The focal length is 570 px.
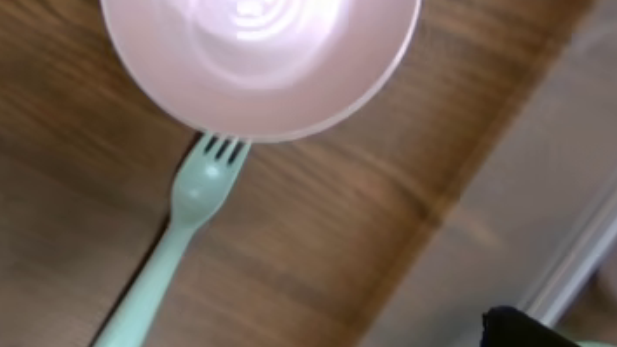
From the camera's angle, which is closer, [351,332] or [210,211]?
[210,211]

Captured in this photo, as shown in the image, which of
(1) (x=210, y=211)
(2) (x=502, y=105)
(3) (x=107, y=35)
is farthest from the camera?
(2) (x=502, y=105)

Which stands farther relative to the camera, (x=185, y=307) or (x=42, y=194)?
(x=185, y=307)

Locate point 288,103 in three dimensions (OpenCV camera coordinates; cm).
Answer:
(-0.9, -3.0, 24.2)

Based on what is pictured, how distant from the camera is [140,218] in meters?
0.261

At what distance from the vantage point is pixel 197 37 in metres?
0.246

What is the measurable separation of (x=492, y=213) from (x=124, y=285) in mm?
186

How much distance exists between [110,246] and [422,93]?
0.166 m

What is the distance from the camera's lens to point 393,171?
0.935 ft

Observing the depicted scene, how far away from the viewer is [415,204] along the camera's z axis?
0.292 m

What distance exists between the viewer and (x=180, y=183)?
10.05 inches

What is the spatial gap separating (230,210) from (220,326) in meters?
0.061

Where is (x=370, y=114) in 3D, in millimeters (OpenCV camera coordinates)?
(29, -29, 275)

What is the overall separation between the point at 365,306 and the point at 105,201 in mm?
140

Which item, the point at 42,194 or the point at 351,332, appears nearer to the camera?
the point at 42,194

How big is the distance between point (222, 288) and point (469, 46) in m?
0.167

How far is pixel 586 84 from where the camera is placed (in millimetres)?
293

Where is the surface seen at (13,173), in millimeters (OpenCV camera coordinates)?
(-133, 0, 242)

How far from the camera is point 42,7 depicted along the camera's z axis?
22.7cm

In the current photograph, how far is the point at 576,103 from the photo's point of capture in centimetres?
29.4

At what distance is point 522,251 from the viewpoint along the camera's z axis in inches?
12.25

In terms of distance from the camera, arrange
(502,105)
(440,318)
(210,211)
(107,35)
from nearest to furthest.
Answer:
(107,35)
(210,211)
(502,105)
(440,318)

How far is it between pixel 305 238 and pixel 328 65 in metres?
0.087
